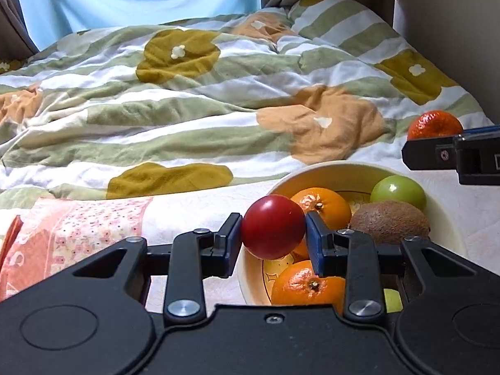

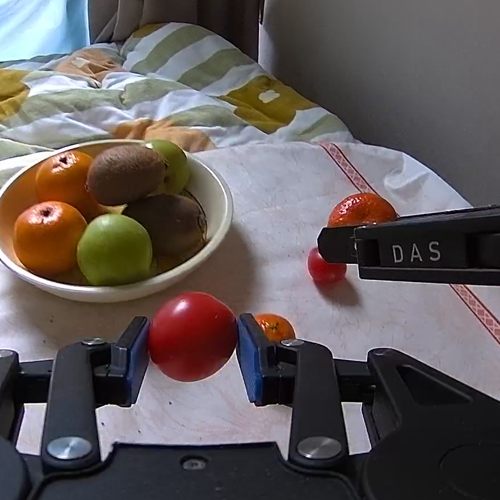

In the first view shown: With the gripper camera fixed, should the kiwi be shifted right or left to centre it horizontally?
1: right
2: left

2

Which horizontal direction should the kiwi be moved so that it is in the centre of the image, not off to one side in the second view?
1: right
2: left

1

